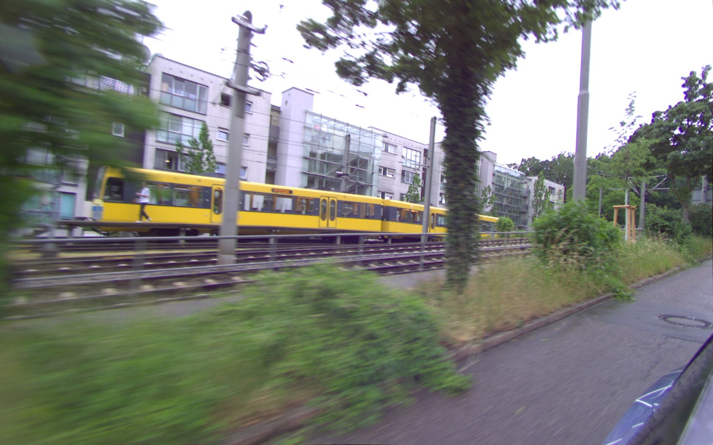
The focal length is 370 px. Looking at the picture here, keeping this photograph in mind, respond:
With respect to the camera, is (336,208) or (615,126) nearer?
(615,126)

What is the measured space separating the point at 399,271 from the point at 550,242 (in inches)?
130

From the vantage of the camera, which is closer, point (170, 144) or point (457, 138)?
point (457, 138)

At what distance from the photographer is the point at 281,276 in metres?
8.30

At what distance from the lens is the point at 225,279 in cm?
879

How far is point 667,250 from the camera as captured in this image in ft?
41.6

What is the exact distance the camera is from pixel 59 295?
6929 mm

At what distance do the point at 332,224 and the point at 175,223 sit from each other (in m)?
10.4

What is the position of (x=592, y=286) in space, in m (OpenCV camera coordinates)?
(4.66, 1.27, 7.14)

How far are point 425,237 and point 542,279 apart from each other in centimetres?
313

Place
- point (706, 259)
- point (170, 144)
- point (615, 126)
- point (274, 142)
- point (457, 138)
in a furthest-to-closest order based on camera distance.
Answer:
point (274, 142)
point (170, 144)
point (706, 259)
point (615, 126)
point (457, 138)

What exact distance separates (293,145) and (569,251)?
28.2 m

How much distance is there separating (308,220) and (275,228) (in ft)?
10.6

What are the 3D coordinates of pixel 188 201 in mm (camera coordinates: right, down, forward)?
(-9657, -980, 21735)

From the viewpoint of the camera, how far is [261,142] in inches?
1260

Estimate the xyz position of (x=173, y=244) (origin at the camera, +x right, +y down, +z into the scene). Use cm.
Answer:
(-828, 118, 1714)

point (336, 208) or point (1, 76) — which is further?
point (336, 208)

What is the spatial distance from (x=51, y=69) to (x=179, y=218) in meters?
18.4

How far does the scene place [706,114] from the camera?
55.9 feet

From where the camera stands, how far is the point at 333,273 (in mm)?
9288

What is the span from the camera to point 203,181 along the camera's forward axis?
782 inches

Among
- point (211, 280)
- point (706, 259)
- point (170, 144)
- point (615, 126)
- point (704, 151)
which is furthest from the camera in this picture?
point (170, 144)

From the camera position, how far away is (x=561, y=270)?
6.84 meters
